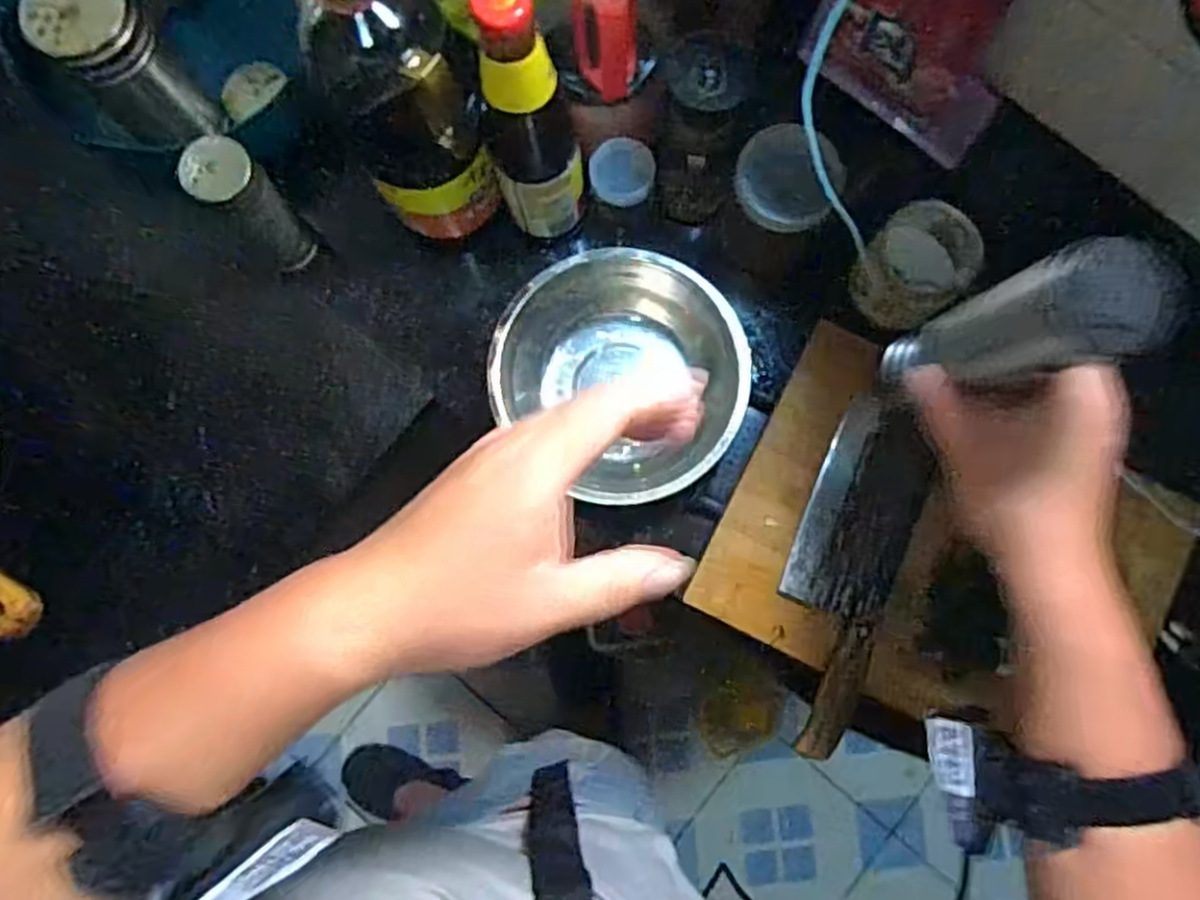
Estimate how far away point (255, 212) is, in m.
0.573
